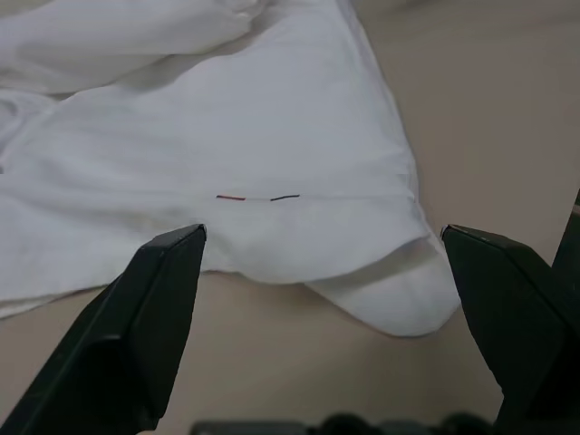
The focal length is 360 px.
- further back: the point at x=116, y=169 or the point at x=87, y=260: The point at x=116, y=169
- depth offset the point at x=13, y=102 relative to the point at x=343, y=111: 59 mm
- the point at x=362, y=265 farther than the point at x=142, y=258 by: 75 mm
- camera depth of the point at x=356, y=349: 135 mm
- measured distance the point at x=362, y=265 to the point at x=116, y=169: 152 mm
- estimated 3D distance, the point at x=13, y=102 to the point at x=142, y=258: 287 mm
